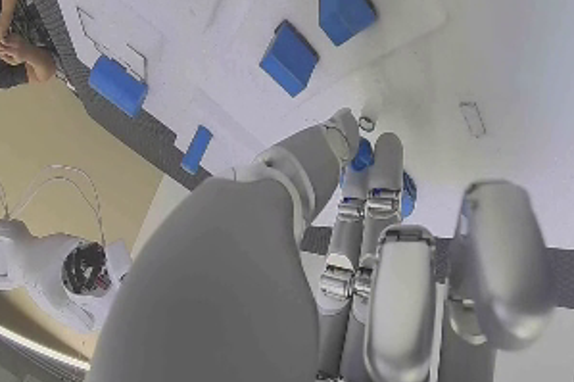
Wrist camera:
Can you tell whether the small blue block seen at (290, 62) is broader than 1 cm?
Yes

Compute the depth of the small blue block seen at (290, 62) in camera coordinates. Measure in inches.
4.2

